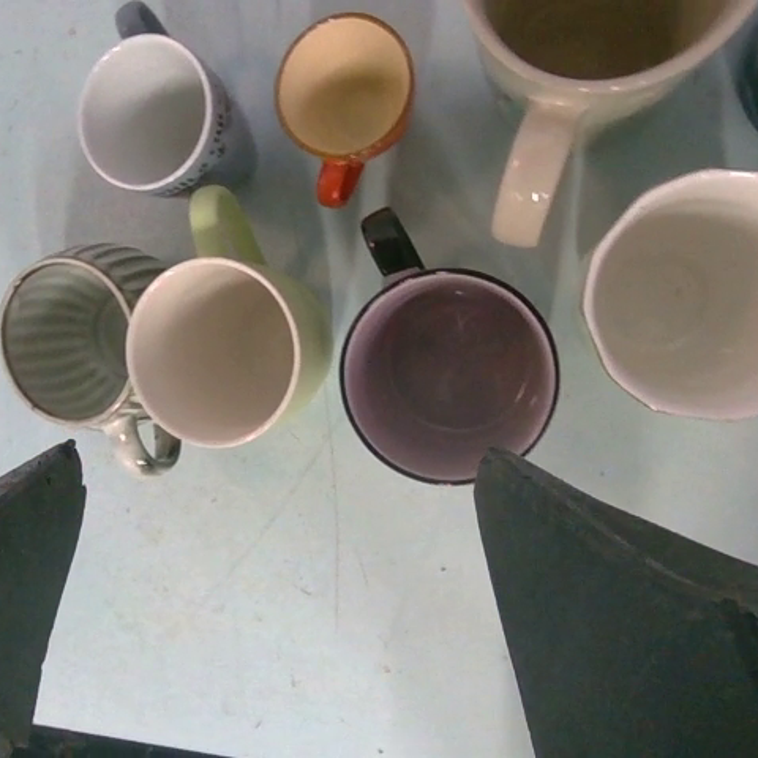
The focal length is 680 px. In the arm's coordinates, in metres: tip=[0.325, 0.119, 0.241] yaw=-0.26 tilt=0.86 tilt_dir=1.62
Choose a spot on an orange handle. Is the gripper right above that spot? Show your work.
Orange handle: pixel (337, 180)
Spot straight below the gripper: (417, 377)
Offset right in the image ~ -0.034 m
Offset up in the image ~ 0.096 m
Image right, in the arm's axes = (cos(yaw), sin(yaw)) = (cos(-0.26), sin(-0.26)) = (0.966, -0.257)
Image up, in the arm's axes = (-sin(yaw), cos(yaw)) = (0.257, 0.966)
Move = offset right * image right + offset up * image up = -0.034 * (0.966, -0.257) + 0.096 * (0.257, 0.966) = (-0.008, 0.101) m
Target = tip + move = (0.325, 0.119) + (-0.008, 0.101) = (0.317, 0.220) m
Length of the move = sqrt((-0.008)**2 + 0.101**2) = 0.101 m
Lined up (within 0.02 m)? 0.101 >= 0.02, so no
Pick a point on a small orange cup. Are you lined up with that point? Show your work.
Small orange cup: pixel (346, 70)
Spot straight below the gripper: (417, 377)
Offset right in the image ~ -0.031 m
Offset up in the image ~ 0.147 m
Image right, in the arm's axes = (cos(yaw), sin(yaw)) = (cos(-0.26), sin(-0.26)) = (0.966, -0.257)
Image up, in the arm's axes = (-sin(yaw), cos(yaw)) = (0.257, 0.966)
Move = offset right * image right + offset up * image up = -0.031 * (0.966, -0.257) + 0.147 * (0.257, 0.966) = (0.008, 0.150) m
Target = tip + move = (0.325, 0.119) + (0.008, 0.150) = (0.333, 0.269) m
Length of the move = sqrt(0.008**2 + 0.150**2) = 0.150 m
Lined up (within 0.02 m)? 0.150 >= 0.02, so no
